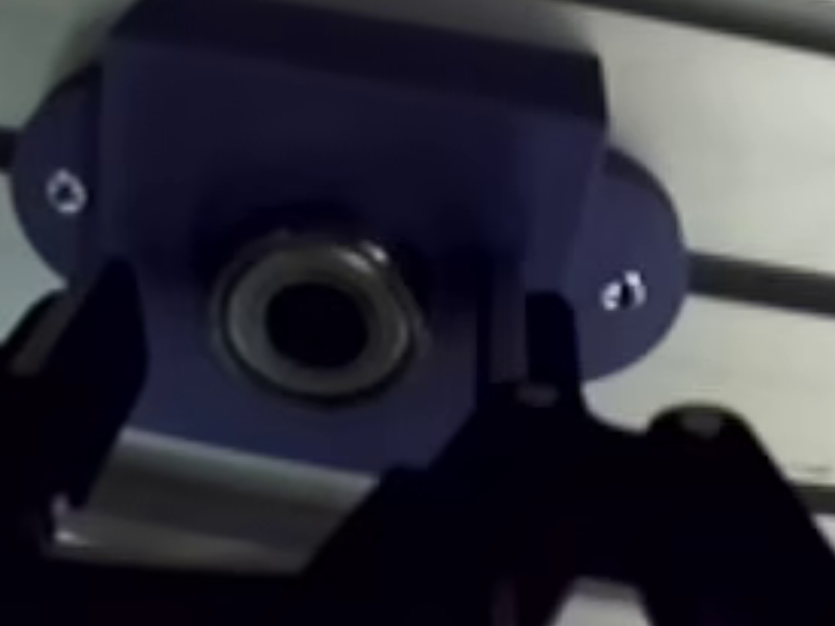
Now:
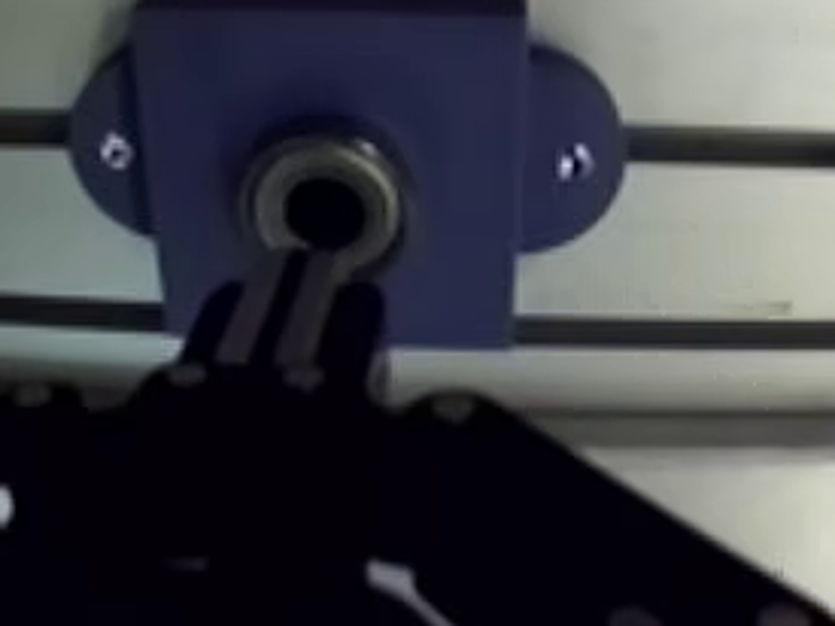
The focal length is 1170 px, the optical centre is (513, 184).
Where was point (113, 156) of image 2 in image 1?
[61, 197]
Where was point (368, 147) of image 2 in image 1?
[382, 254]
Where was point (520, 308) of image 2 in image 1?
hidden
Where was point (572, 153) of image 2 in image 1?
[621, 279]
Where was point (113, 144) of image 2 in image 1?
[63, 182]
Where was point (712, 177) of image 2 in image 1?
[772, 323]
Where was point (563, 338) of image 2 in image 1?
hidden
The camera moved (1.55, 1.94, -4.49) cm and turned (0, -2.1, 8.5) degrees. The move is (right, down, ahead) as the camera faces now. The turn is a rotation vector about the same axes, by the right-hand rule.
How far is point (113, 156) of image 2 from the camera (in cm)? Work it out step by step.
Same point in image 1: (61, 197)
Lens distortion: too large to triangulate
Depth ≈ 24.0 cm
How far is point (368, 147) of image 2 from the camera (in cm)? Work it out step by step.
Same point in image 1: (382, 254)
Lens distortion: small
Without the rotation = (382, 254) rotated by (0, 2.1, -8.5) degrees = (437, 269)
Disparity in y = 269 − 147 = 122 px
Pixels from centre = 269 − 184 = 85 px
Depth = (focal length × move down − pixels from centre × move ahead) / disparity = (1170 × 1.94 − 85 × (-4.49)) / 122 = (2269.8 − (-381.65)) / 122 = 2651.45 / 122 = 21.7 cm
